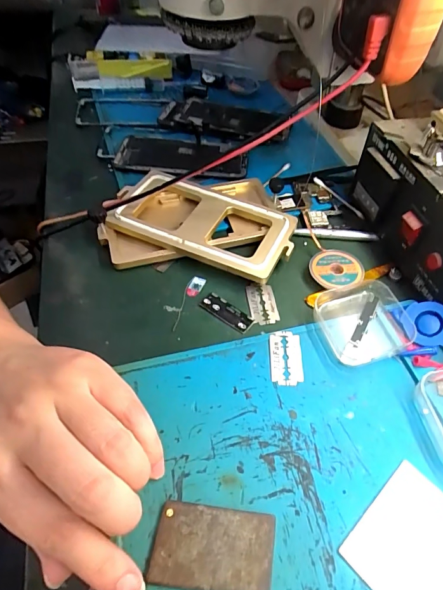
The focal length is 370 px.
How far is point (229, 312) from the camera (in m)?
0.286
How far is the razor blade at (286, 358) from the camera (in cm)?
26.4
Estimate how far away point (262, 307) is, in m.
0.294
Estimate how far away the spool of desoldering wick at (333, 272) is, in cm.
31.5
